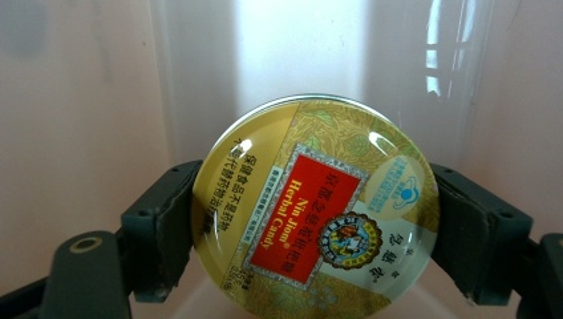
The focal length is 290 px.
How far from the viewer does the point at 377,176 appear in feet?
0.222

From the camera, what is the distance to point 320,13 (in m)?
0.123

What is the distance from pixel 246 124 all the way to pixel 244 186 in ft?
0.050

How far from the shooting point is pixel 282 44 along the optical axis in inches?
5.00

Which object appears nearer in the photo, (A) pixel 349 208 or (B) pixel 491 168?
(A) pixel 349 208

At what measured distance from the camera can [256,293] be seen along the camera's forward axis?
3.05 inches

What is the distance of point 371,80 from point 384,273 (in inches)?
3.39

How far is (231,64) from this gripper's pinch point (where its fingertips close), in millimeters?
61

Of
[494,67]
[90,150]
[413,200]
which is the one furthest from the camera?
[90,150]

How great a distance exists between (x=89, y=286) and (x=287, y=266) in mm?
43

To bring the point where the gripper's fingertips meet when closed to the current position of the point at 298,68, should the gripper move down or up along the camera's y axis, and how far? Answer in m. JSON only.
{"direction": "up", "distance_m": 0.047}

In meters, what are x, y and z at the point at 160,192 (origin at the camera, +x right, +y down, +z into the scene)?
(-0.031, 0.009, 0.074)

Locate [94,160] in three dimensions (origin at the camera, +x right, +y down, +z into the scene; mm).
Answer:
(-94, 1, 145)

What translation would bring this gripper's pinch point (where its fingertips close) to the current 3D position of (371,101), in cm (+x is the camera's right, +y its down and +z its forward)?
(3.2, -3.3, 2.0)

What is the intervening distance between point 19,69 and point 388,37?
0.554 ft

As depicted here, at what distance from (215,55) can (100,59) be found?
54mm

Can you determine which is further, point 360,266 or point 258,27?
point 258,27

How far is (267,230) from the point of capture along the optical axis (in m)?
0.072

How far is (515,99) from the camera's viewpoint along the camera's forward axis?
0.113m

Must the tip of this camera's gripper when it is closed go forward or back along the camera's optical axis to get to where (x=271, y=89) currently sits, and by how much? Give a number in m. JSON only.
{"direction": "forward", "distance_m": 0.020}

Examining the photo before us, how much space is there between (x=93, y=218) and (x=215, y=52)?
0.109m

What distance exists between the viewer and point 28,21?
0.128m

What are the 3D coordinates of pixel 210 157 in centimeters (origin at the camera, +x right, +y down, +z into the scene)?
(-1.7, 0.0, 7.2)

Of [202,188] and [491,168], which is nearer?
[202,188]

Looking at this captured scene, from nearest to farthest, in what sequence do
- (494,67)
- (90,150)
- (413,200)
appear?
1. (413,200)
2. (494,67)
3. (90,150)

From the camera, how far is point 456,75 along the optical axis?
0.126m

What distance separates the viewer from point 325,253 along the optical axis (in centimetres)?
7.3
